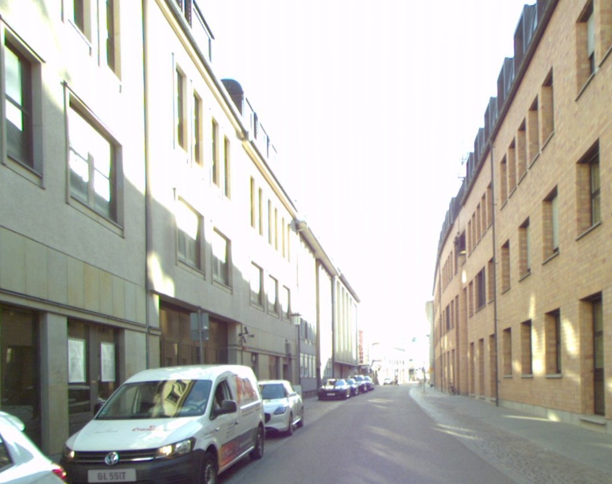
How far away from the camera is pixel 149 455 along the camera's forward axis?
5656 millimetres

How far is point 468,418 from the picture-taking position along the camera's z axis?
18285 millimetres

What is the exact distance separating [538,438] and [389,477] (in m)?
6.68

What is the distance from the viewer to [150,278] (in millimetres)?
14093

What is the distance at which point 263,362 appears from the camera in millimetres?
24573

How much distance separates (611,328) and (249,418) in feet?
27.9

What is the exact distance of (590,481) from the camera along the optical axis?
6773 millimetres

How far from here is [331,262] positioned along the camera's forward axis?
4549 cm

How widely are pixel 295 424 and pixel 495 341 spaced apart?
48.1 ft

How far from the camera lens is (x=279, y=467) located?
8500mm

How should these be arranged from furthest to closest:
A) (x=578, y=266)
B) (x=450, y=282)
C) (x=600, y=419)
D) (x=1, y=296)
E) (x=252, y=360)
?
1. (x=450, y=282)
2. (x=252, y=360)
3. (x=578, y=266)
4. (x=600, y=419)
5. (x=1, y=296)

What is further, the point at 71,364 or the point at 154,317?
the point at 154,317

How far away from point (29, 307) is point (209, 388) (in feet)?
12.1

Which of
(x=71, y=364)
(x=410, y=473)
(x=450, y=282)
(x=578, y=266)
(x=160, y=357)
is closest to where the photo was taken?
(x=410, y=473)

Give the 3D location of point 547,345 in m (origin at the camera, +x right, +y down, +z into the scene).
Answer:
(7.98, 3.24, 15.38)

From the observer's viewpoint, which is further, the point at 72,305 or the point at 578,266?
the point at 578,266

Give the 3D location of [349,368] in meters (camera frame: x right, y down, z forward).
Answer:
(5.68, 15.78, 61.93)

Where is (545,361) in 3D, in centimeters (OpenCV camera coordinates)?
(790, 376, 1527)

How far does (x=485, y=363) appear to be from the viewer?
24971 mm

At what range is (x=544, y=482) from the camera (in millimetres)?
6769

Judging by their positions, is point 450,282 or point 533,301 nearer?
point 533,301

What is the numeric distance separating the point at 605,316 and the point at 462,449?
15.6 ft

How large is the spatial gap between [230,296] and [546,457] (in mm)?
13971
